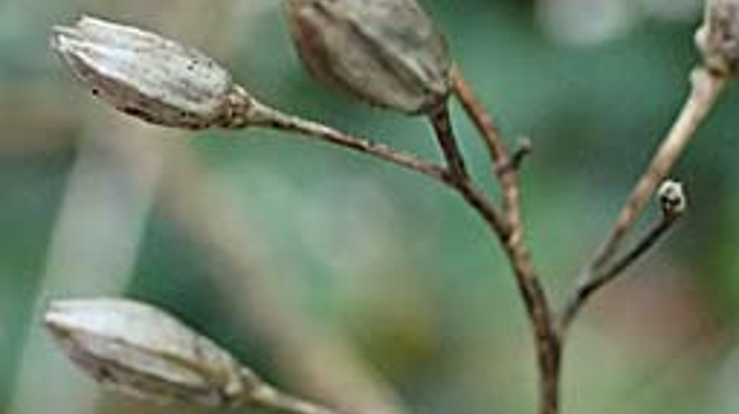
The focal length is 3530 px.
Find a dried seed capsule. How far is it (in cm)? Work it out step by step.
Pixel: (146, 351)
Opposite edges: (47, 314), (250, 392)
Apparent size = sqrt((250 - 47)**2 + (392 - 314)**2) = 217 px
True size ~ 1.2 cm
Distance from the camera = focal length * true size / apparent size = 3530 * 1.2 / 217 = 19.5 cm
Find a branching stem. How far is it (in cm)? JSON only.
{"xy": [525, 288], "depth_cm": 18.6}
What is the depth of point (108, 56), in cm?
18.0
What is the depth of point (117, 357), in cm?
19.7
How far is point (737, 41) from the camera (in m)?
0.194
